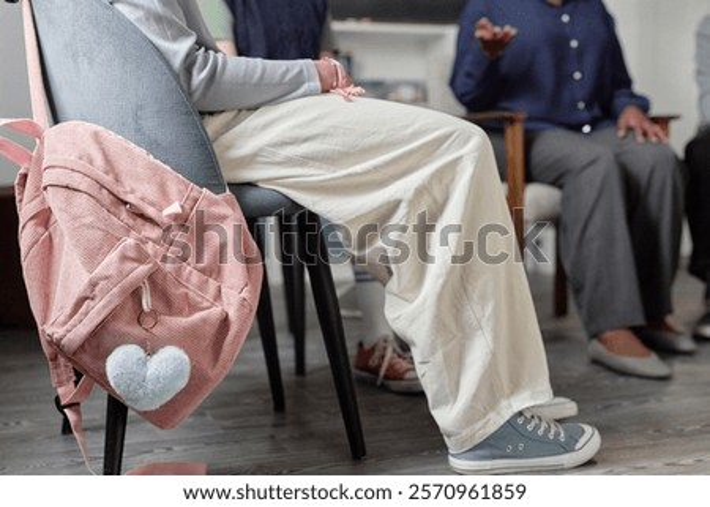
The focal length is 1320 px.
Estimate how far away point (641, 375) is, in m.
2.765
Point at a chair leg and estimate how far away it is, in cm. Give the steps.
Pixel: (333, 332)
Opposite edges: (308, 212), (358, 458)
Size in the image = √((358 - 308)² + (458 - 212)²) = 251 px
Physical size ≈ 43.9 cm
Distance from the camera = focal length · physical size / size in the image = 1320 · 43.9 / 251 = 230.9 cm
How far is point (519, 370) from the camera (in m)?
2.180
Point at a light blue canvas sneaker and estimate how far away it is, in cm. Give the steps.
Pixel: (529, 447)
Opposite edges: (448, 458), (600, 438)
Size in the image = √((600 - 448)² + (458 - 438)²) = 153 px
Physical size ≈ 25.4 cm
Distance from the camera = focal length · physical size / size in the image = 1320 · 25.4 / 153 = 219.1 cm
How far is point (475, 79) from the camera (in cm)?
301.6
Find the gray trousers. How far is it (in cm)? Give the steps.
Pixel: (612, 220)
Opposite edges: (582, 135), (646, 321)
Size in the image = √((646 - 582)² + (321 - 135)²) = 197 px
Physical size ≈ 43.0 cm
Distance from the camera = focal length · physical size / size in the image = 1320 · 43.0 / 197 = 288.1 cm
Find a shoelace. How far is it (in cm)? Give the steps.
Pixel: (541, 424)
Opposite edges: (518, 416), (565, 436)
Size in the image = √((565 - 518)² + (436 - 416)²) = 51 px
Physical size ≈ 8.6 cm
Distance from the camera = focal length · physical size / size in the image = 1320 · 8.6 / 51 = 222.6 cm
